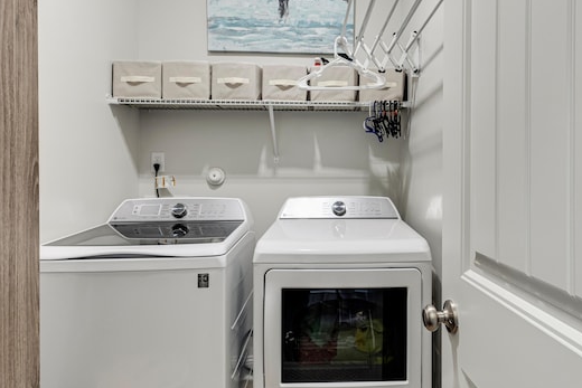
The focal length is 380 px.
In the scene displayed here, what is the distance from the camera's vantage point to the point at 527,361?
494 millimetres

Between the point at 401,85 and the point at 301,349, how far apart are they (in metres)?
1.42

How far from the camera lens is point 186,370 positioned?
1224mm

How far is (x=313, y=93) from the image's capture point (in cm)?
206

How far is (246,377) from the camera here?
1868 mm

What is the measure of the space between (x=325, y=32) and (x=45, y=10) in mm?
1476

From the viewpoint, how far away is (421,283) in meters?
1.41

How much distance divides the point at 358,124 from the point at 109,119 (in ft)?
4.67

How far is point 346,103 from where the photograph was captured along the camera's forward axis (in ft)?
6.64

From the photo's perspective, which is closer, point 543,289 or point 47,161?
point 543,289

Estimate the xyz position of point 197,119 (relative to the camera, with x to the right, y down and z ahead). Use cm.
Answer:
(-57, -46, 231)

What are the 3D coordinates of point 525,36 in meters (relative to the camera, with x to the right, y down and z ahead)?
(0.30, -0.20, 0.50)

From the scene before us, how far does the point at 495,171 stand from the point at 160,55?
7.27 ft

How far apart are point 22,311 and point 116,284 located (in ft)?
2.06

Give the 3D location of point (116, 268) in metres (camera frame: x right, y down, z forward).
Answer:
(-0.57, 0.24, 1.21)

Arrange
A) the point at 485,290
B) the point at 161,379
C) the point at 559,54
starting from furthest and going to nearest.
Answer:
the point at 161,379 > the point at 485,290 > the point at 559,54

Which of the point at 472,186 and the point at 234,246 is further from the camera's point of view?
the point at 234,246

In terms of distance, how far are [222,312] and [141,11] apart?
1963 millimetres

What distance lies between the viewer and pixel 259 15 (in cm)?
230

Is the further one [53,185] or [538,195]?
[53,185]

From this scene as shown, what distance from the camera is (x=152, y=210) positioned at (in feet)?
6.44

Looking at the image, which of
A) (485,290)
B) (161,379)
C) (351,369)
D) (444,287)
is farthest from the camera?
(351,369)

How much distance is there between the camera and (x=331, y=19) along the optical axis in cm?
233
